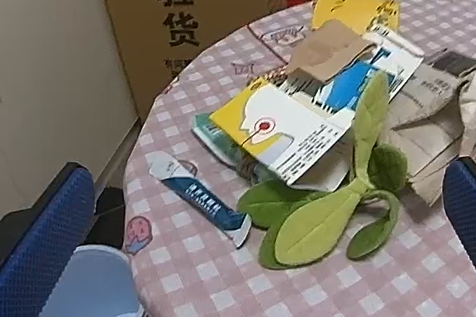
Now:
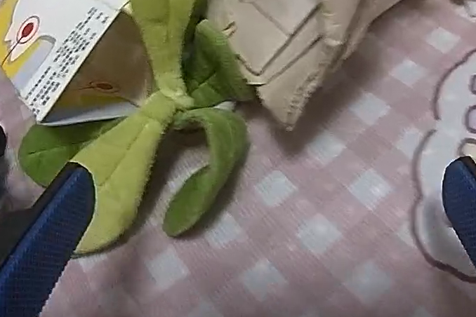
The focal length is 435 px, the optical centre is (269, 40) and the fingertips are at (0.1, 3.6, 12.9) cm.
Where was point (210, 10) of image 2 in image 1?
[382, 137]
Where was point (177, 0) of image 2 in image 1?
[374, 130]
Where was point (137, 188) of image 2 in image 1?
[340, 230]
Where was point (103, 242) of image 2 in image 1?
[308, 260]
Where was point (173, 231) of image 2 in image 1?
[353, 256]
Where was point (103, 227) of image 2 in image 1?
[313, 251]
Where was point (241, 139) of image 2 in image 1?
[397, 210]
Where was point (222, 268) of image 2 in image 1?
[381, 276]
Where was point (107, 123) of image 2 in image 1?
[313, 192]
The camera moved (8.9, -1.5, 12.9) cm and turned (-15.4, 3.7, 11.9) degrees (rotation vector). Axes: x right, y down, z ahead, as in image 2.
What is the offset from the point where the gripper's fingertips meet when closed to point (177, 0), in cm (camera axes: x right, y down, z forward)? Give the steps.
In image 1: (374, 130)
Lens distortion: small
Corrected for the turn = (374, 130) rotated by (15.4, -3.7, -11.9) degrees = (347, -8)
Disparity in x = 347 - 177 = 170 px
Pixels from centre = 347 - 269 = 78 px
Depth = (focal length * move right - pixels from centre * move ahead) / disparity = (435 * 8.9 - 78 * 12.9) / 170 = (3871.5 - 1006.2) / 170 = 2865.3 / 170 = 16.9 cm
Right of the camera = (x - centre x) * depth / focal length = (177 - 269) * 16.9 / 435 = -3.6 cm
Down from the camera = (y - centre y) * depth / focal length = (0 - 40) * 16.9 / 435 = -1.6 cm
From the fingertips = (right, down, depth) - fingertips = (-3.6, -1.6, 16.9) - (0.1, 3.6, 12.9) = (-3.7, -5.2, 4.0) cm
Between the fingers? no
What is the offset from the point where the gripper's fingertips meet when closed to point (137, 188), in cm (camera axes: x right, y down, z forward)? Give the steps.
In image 1: (340, 230)
Lens distortion: too large to triangulate
Depth ~ 14.1 cm
Right of the camera ~ -4.6 cm
Down from the camera ~ 5.2 cm
From the fingertips = (right, down, depth) - fingertips = (-4.6, 5.2, 14.1) - (0.1, 3.6, 12.9) = (-4.7, 1.6, 1.2) cm
Between the fingers? no
